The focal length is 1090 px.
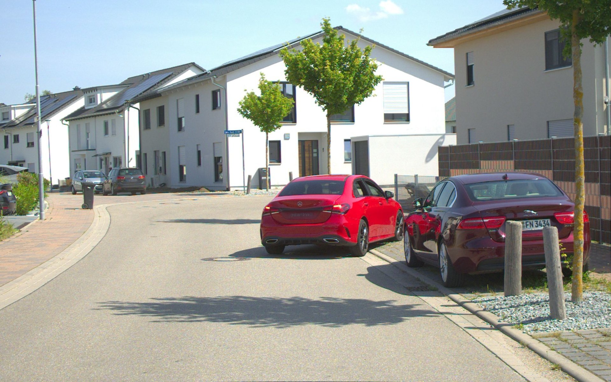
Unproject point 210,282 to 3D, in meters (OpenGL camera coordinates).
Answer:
(-1.29, -1.30, -15.01)

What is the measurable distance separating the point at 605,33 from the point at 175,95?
58.1 m

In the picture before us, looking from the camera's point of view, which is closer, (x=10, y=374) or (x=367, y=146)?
(x=10, y=374)

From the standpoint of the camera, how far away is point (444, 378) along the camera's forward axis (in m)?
8.05

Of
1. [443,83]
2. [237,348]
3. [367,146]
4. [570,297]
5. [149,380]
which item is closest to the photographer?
[149,380]

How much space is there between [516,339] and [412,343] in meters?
1.04

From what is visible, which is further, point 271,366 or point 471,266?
point 471,266

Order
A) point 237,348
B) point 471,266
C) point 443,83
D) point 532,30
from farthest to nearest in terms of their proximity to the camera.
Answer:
point 443,83
point 532,30
point 471,266
point 237,348

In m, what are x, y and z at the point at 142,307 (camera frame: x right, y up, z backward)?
(-1.81, -1.34, -12.23)

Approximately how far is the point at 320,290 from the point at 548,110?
861 inches

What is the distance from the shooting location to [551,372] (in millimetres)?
8363

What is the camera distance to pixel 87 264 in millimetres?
17565

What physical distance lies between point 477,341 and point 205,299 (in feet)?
13.8

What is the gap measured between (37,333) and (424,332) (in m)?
3.65

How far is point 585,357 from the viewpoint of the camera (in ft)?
28.0

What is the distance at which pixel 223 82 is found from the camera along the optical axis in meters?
58.9

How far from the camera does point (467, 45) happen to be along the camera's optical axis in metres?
40.0

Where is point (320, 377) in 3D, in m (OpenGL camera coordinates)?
(0.12, -1.40, -8.09)

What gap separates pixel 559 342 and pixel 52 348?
4381 mm

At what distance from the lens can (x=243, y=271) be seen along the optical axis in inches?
651

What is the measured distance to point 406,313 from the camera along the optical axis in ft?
38.8

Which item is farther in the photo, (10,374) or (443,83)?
(443,83)

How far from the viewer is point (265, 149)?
187ft
